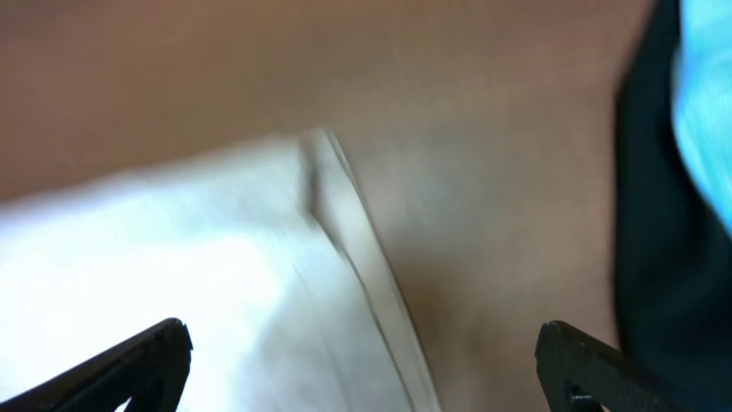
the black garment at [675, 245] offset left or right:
14 centimeters to the right
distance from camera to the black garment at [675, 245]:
17 centimeters
